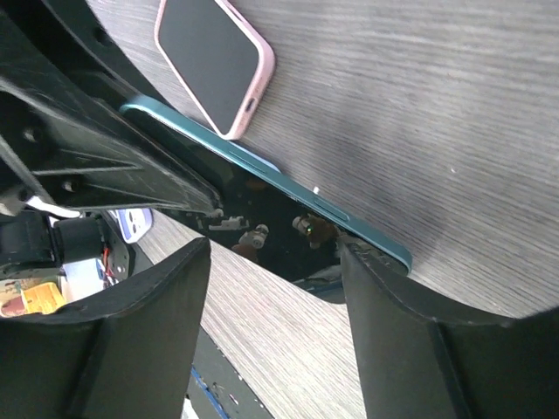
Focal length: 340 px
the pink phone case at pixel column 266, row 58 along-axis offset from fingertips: 131 mm.
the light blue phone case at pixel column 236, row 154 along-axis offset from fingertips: 27 mm.
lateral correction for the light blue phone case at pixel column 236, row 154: Left by 16 mm.
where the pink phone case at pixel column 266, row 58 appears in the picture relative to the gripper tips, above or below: Above.
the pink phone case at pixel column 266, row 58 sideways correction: Left by 7 mm.
